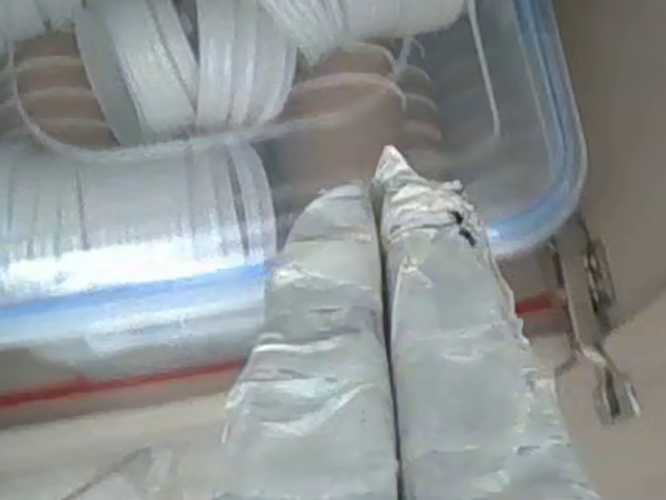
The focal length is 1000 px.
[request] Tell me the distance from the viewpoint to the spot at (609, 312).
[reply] Maybe 20.7 in.
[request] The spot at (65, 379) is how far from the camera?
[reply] It's 24.1 in away.
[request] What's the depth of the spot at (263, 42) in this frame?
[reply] The spot at (263, 42) sits about 18.6 in away.
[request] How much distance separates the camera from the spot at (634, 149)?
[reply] Looks like 17.5 in.
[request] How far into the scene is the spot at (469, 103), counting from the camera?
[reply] It's 18.5 in away.
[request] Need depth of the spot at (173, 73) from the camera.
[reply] That's 18.4 in.
